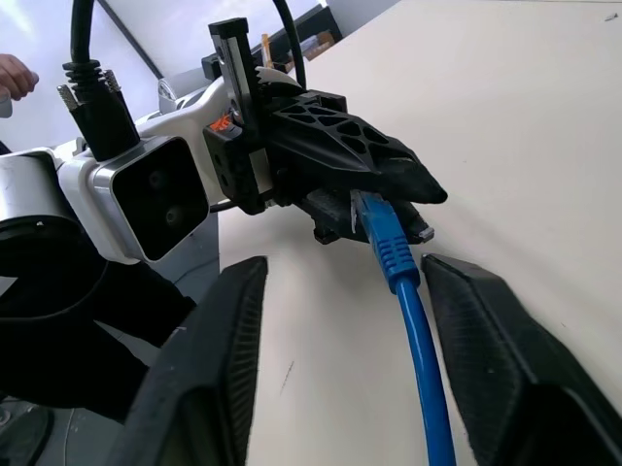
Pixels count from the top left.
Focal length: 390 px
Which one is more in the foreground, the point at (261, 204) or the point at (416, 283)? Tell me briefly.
The point at (416, 283) is nearer the lens.
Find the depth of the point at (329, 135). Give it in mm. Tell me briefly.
135 mm.
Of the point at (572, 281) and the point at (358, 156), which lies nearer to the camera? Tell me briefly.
The nearer one is the point at (358, 156).
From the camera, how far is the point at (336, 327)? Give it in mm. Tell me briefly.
Roughly 213 mm.
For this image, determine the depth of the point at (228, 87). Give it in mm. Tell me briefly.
It's 160 mm away.
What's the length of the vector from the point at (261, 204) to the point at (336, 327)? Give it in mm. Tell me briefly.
About 81 mm.
